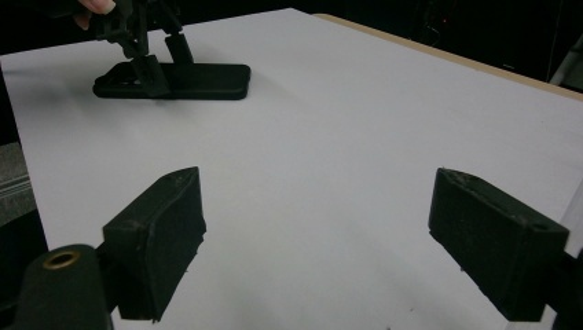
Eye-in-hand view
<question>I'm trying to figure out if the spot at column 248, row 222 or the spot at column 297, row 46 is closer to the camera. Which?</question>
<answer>the spot at column 248, row 222</answer>
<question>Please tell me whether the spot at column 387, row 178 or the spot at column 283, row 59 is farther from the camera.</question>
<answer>the spot at column 283, row 59</answer>
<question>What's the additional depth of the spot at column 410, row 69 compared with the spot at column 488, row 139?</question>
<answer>12.4 cm</answer>
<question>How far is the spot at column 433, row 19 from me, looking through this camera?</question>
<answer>179.1 cm</answer>
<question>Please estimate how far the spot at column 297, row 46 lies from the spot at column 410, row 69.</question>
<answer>17.0 cm</answer>
